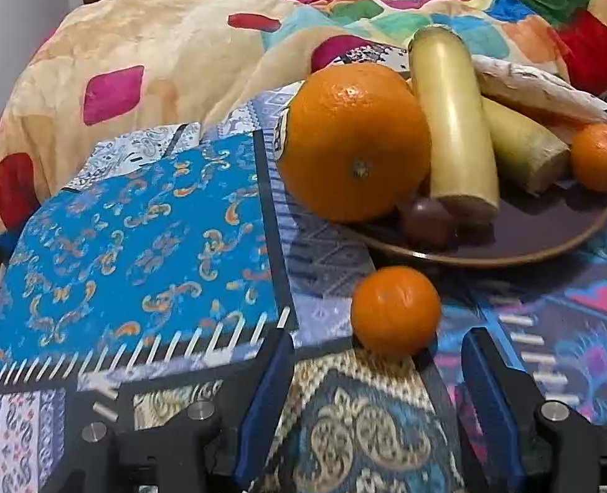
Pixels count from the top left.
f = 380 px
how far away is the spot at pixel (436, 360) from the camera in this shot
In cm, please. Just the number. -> 13.5
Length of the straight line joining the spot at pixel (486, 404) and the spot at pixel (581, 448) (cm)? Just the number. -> 3.1
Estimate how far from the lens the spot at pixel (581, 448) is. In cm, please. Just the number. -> 5.3
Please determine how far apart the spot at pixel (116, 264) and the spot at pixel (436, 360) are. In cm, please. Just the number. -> 16.9
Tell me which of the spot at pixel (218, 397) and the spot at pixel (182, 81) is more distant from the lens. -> spot at pixel (182, 81)
